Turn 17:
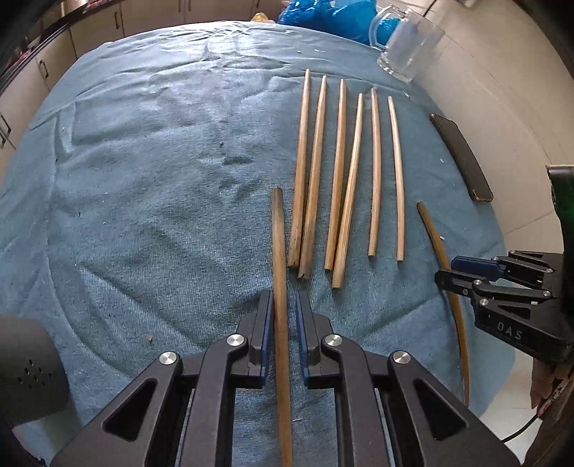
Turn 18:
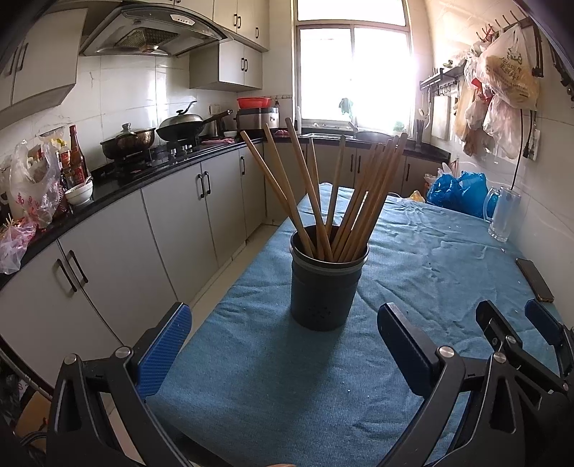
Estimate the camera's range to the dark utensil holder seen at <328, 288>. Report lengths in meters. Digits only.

0.203

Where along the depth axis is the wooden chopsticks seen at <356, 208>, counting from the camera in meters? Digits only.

0.234

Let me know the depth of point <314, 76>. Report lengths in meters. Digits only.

1.699

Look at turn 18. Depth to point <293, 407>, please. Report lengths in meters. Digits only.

0.158

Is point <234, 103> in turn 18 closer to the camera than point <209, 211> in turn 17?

no

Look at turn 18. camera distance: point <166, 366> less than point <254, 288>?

yes

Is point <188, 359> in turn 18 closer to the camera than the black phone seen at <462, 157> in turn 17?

yes

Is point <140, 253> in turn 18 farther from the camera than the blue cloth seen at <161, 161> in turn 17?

yes

